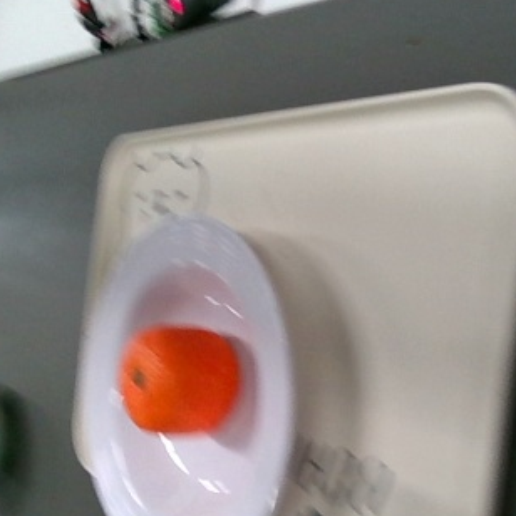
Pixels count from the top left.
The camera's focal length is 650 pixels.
> Looking at the picture, what's the actual width of the orange?
7.0 centimeters
